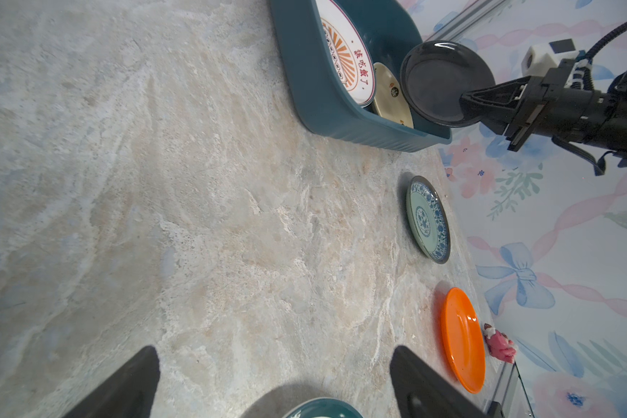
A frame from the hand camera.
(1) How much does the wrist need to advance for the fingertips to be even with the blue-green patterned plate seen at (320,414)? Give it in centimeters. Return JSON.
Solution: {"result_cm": 4.7}
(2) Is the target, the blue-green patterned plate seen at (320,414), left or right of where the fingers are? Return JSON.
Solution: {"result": "right"}
